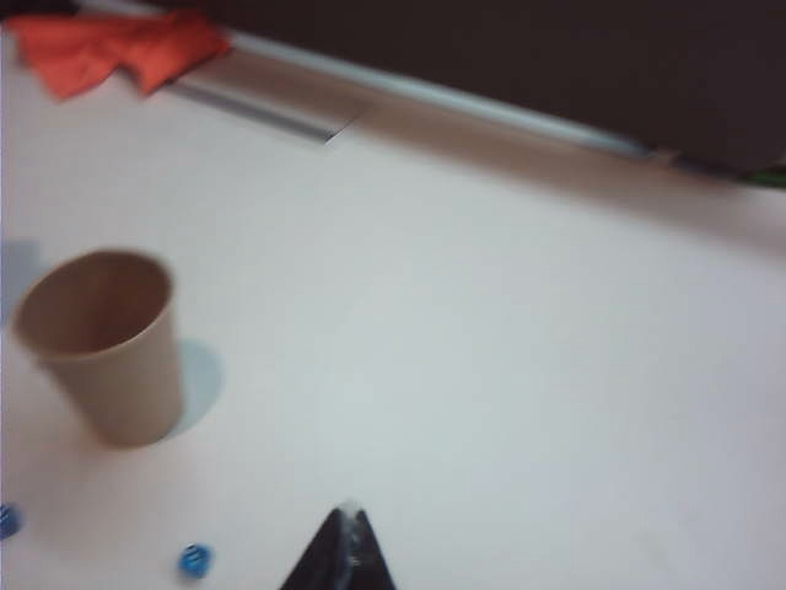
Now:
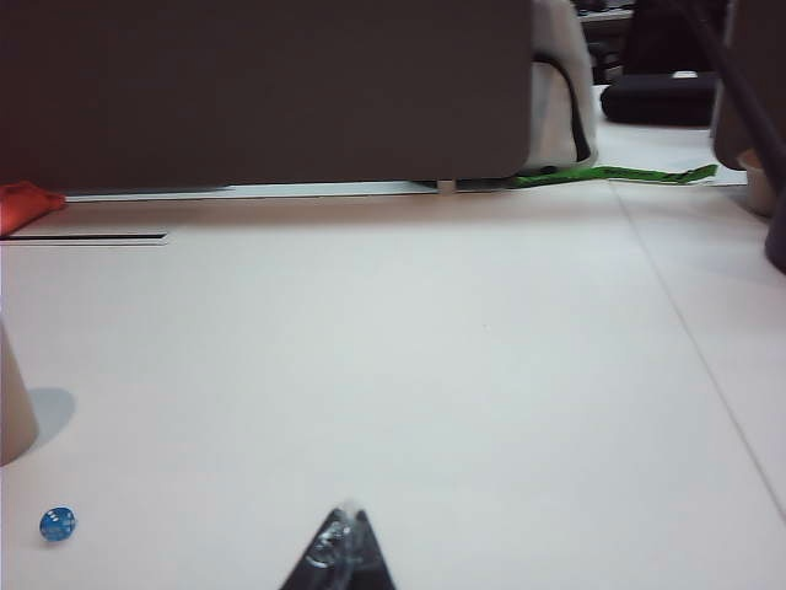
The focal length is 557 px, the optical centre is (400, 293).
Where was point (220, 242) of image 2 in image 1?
[389, 167]
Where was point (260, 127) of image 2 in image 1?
[468, 27]
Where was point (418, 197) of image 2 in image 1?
[620, 162]
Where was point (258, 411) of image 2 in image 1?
[411, 459]
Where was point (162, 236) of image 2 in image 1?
[332, 136]
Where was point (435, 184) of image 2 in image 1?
[650, 150]
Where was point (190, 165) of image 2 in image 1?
[373, 47]
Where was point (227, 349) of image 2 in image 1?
[385, 347]
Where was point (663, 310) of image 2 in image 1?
out of view
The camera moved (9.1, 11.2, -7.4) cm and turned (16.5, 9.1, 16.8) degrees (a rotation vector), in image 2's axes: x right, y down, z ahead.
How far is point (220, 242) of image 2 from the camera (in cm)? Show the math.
Match in image 1: (389, 167)
Lens distortion: small
Corrected for the turn = (389, 167) rotated by (-16.5, -9.1, -16.8) degrees = (289, 348)
Parallax in y = 348 − 242 = 106 px
Pixels from centre = 348 − 293 = 55 px
Depth = (focal length × move down − pixels from centre × move ahead) ÷ parallax = (557 × 11.2 − 55 × (-7.4)) ÷ 106 = (6238.4 − (-407)) ÷ 106 = 6645.4 ÷ 106 = 62.7 cm
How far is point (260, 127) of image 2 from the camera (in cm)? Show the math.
Match in image 1: (468, 27)
Lens distortion: small
Corrected for the turn = (468, 27) rotated by (-16.5, -9.1, -16.8) degrees = (327, 207)
Parallax in y = 207 − 127 = 80 px
Pixels from centre = 207 − 293 = -86 px
Depth = (focal length × move down − pixels from centre × move ahead) ÷ parallax = (557 × 11.2 − (-86) × (-7.4)) ÷ 80 = (6238.4 − 636.4) ÷ 80 = 5602 ÷ 80 = 70.0 cm
